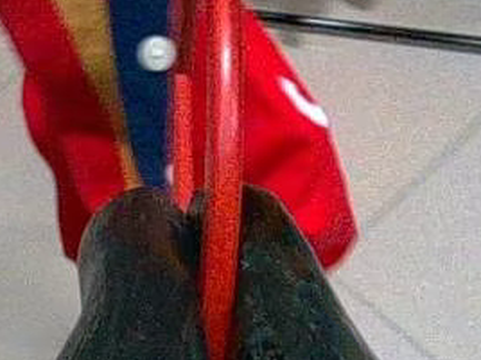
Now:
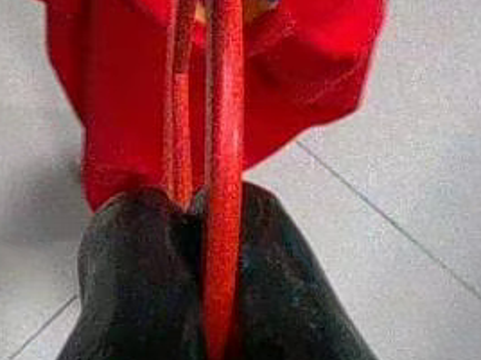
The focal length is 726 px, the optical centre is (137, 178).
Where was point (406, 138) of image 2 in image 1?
out of view
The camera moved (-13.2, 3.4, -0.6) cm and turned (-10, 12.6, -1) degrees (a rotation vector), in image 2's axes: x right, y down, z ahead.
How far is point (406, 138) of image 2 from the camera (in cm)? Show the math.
Match in image 1: out of view, so can't triangulate
Estimated depth: about 90.5 cm
